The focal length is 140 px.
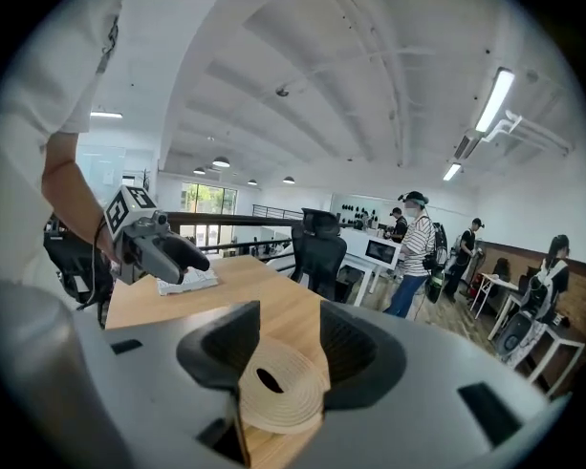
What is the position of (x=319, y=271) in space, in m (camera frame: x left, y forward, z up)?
(-0.209, 1.098, -0.291)

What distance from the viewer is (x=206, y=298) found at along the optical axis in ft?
1.58

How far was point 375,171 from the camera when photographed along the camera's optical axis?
491.3 centimetres

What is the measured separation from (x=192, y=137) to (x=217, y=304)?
6.42 m

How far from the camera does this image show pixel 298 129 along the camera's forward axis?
369.5cm

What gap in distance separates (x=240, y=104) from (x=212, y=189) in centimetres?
480.8

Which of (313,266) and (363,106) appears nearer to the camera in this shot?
(313,266)

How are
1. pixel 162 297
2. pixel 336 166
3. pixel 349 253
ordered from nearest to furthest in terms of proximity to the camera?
pixel 162 297
pixel 349 253
pixel 336 166

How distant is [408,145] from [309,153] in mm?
3718

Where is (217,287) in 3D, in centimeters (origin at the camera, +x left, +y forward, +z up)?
(33.0, 56.9, -23.6)

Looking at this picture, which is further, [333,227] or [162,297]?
[333,227]

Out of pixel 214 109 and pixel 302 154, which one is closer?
pixel 214 109

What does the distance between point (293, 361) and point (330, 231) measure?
81.6 cm

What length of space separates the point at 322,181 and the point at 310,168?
2.908 ft

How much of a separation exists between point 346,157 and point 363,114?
2933 millimetres

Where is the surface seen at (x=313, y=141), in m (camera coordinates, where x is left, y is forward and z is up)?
(-0.712, 4.491, 3.231)

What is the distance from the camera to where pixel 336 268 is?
99.0 cm

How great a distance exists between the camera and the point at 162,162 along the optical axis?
3.35m

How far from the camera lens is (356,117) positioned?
8.997 feet

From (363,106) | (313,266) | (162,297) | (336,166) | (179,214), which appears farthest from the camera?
(336,166)

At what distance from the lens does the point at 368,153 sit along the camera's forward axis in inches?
172.75

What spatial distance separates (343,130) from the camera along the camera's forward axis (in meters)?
3.52

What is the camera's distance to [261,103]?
2781 mm
